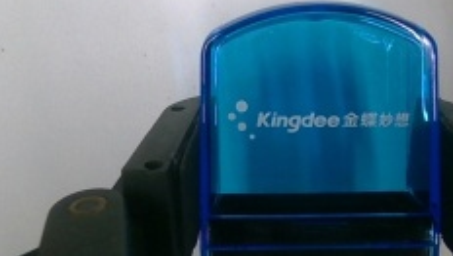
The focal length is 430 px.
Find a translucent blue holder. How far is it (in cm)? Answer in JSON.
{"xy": [319, 126], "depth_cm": 8.4}
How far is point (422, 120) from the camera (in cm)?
8.4
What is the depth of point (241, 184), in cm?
8.5
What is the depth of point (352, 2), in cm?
12.5
